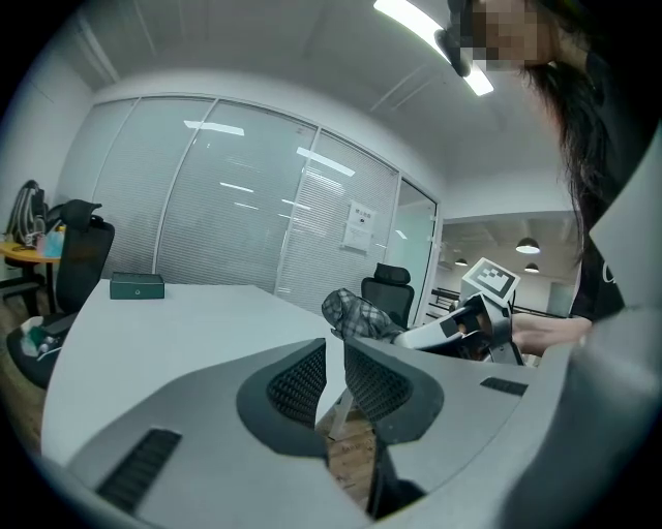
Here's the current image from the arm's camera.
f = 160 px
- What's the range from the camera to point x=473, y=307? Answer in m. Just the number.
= 0.14
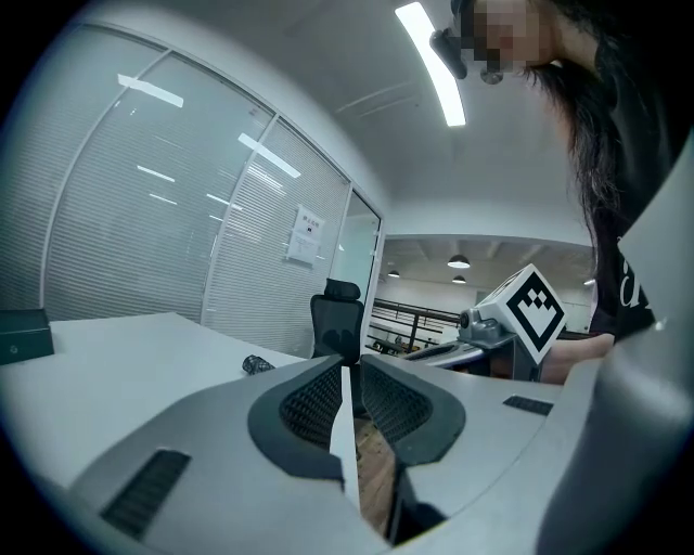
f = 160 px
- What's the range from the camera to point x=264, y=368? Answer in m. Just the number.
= 0.40
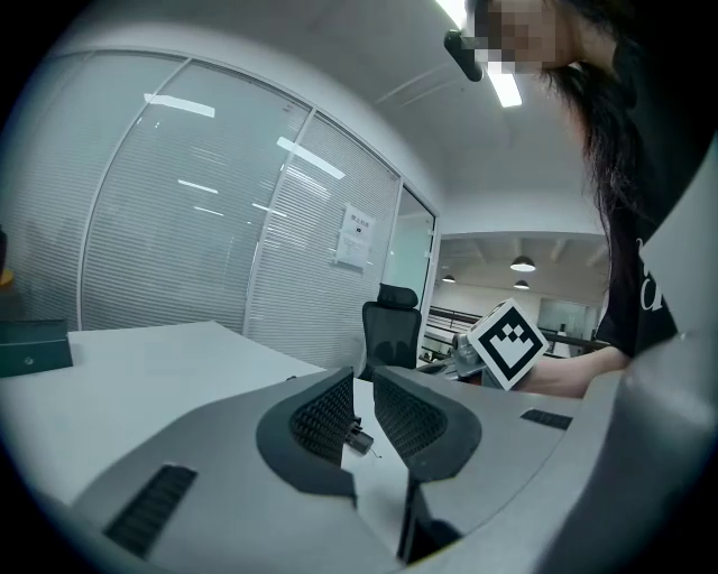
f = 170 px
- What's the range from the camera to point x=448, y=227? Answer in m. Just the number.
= 2.20
